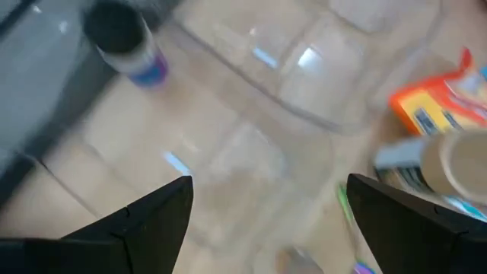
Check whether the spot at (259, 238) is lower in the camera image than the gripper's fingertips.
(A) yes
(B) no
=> A
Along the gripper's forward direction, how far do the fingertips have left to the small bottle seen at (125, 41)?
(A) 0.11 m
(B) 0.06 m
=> A
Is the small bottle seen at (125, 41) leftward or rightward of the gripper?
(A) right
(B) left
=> B
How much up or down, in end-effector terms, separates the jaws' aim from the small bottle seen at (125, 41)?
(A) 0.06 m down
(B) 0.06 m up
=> B
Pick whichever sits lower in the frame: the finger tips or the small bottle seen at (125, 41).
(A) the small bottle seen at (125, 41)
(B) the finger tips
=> B
